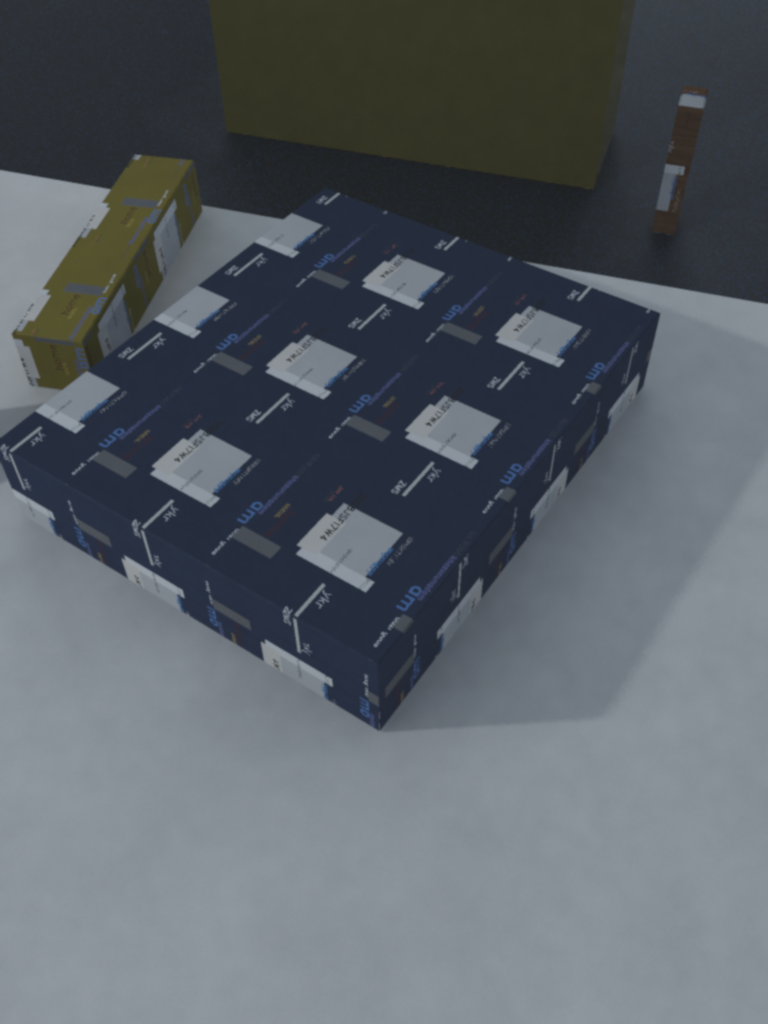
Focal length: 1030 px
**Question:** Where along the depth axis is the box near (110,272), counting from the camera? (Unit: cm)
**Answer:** 60.6 cm

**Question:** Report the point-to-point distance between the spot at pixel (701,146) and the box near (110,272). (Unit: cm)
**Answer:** 206.0 cm

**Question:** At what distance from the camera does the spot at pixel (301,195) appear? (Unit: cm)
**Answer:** 222.5 cm

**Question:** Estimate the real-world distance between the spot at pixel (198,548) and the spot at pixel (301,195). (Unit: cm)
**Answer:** 191.1 cm

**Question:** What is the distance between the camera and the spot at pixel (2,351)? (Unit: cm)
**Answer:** 62.2 cm

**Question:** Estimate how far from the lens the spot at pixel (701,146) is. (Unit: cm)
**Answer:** 233.5 cm

